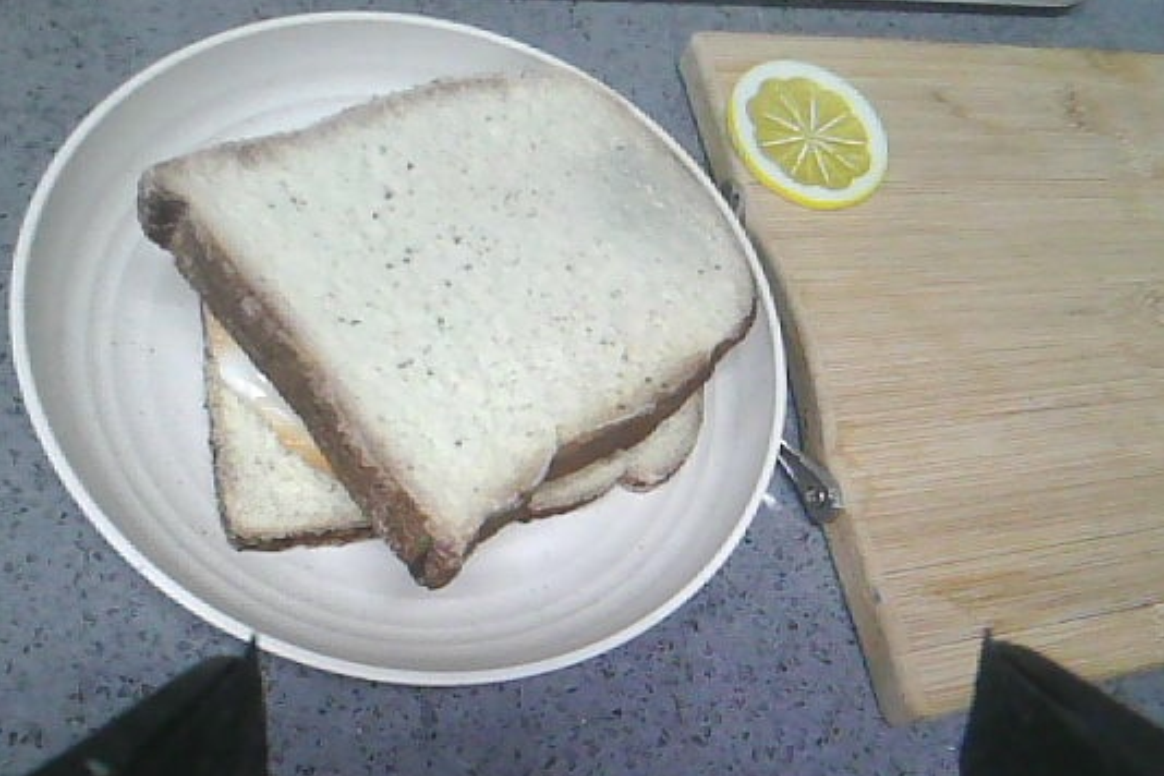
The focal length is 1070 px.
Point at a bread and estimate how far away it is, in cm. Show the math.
Location: (476, 273)
Opposite edges: (348, 109), (611, 451)
Apparent size = sqrt((611 - 348)**2 + (451 - 109)**2) = 431 px
True size ~ 10.6 cm
Distance = focal length * true size / apparent size = 1070 * 10.6 / 431 = 26.3 cm
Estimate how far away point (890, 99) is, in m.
0.383
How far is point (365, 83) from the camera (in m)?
0.321
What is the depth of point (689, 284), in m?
0.288
